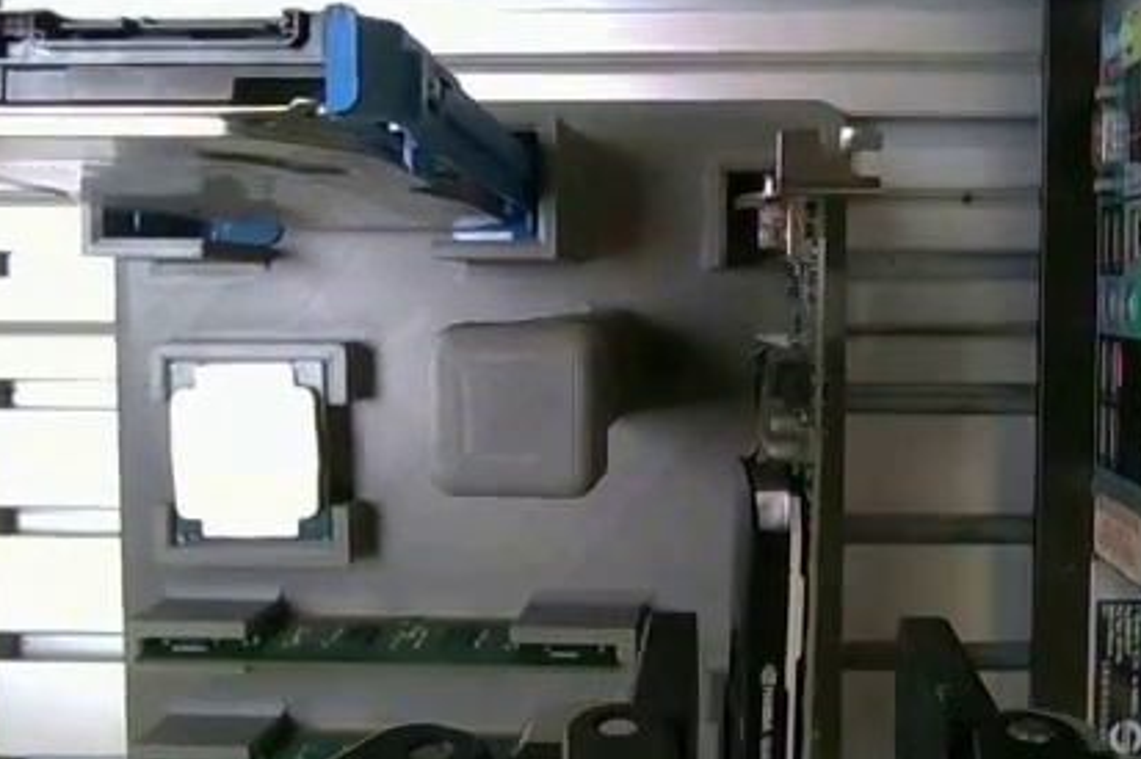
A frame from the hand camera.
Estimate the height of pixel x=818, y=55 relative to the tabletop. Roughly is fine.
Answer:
0.00 metres.
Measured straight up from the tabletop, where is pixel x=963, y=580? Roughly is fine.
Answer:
0.00 metres.
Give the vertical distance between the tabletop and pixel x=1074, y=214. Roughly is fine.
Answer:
0.02 metres.
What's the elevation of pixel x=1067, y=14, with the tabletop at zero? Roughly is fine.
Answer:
0.02 metres.
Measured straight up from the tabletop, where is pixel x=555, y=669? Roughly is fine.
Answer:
0.03 metres.
